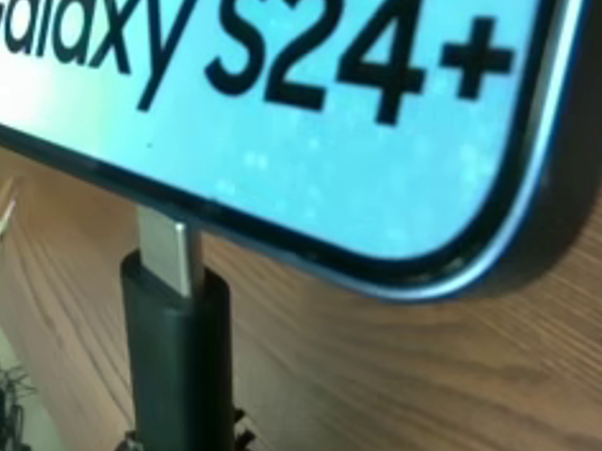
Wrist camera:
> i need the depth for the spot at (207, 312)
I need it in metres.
Approx. 0.078 metres
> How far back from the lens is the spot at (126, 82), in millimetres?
Approx. 66 millimetres
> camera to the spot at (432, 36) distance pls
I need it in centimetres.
Approx. 4.7 centimetres
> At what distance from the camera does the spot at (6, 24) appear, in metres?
Approx. 0.082 metres
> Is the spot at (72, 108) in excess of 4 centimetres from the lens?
Yes
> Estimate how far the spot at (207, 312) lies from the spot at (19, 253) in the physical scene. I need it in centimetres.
Approx. 80.0 centimetres
